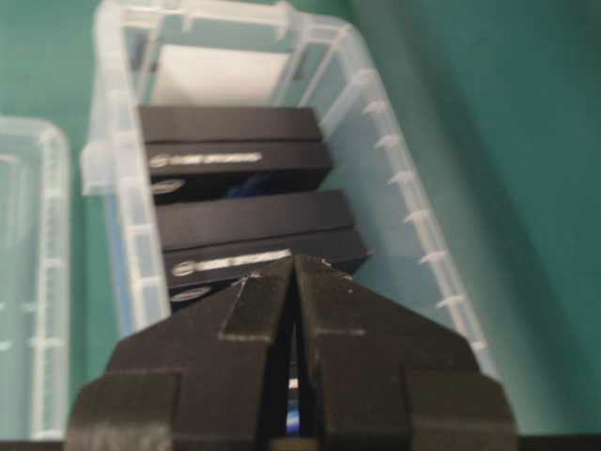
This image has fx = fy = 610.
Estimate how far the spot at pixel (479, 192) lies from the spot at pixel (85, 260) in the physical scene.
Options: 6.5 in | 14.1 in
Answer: 14.1 in
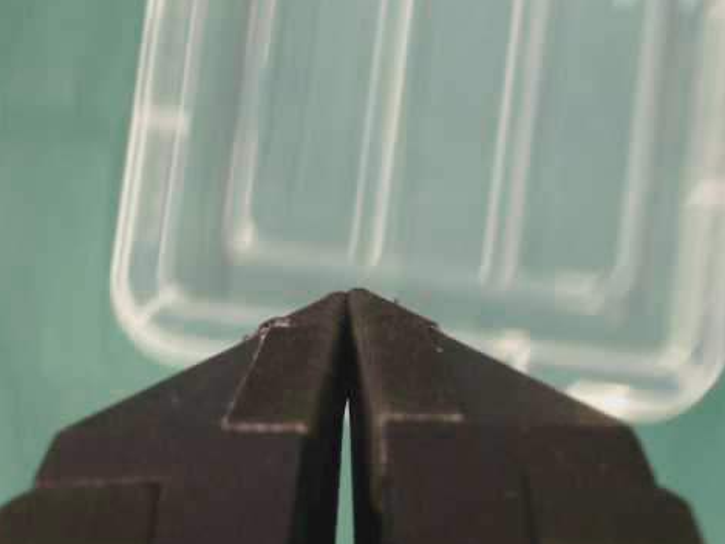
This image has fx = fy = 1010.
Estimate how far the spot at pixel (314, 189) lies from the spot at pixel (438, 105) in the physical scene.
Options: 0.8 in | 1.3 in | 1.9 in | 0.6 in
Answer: 1.9 in
